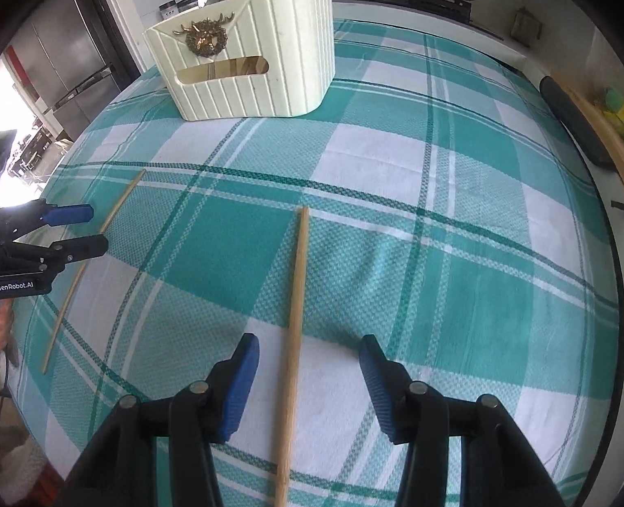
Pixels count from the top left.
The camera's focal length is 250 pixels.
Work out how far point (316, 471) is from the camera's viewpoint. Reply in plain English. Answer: 9.5 cm from the camera.
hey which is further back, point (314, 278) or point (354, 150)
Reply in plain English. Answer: I think point (354, 150).
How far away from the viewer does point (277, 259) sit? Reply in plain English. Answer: 14.8 cm.
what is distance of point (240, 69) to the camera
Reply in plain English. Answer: Depth: 16.9 cm.
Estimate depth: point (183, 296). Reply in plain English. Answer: Roughly 14.2 cm.
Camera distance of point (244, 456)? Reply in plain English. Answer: Close to 10.0 cm.
